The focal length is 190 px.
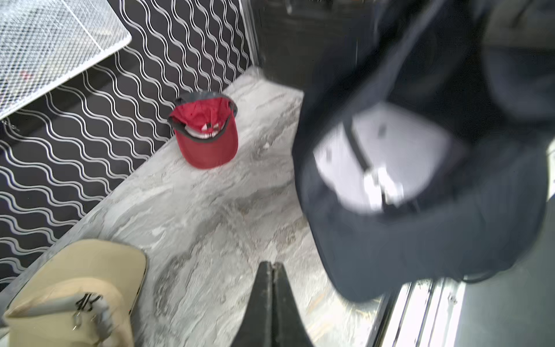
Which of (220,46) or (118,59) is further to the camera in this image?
(220,46)

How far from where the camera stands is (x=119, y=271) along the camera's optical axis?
1.393 ft

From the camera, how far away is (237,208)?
489 mm

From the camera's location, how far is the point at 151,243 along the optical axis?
47.2cm

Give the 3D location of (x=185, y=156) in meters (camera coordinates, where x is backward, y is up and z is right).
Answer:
(-0.534, 0.021, -0.242)

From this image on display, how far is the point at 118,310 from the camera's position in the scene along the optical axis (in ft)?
1.222

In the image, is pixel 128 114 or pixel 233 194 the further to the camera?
pixel 128 114

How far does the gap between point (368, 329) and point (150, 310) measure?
0.423 meters

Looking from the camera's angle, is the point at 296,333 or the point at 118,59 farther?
the point at 118,59

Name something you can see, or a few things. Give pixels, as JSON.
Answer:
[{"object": "cap", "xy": [421, 234]}]

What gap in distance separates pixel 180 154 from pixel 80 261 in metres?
0.322

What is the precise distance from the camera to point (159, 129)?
635 millimetres

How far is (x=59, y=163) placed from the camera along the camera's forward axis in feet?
1.553

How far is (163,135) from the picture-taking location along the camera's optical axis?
65.3 cm

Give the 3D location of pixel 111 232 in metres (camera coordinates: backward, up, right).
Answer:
(-0.500, -0.166, -0.418)

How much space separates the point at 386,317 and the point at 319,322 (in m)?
0.118

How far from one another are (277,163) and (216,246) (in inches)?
9.88

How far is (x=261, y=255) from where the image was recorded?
1.395 feet
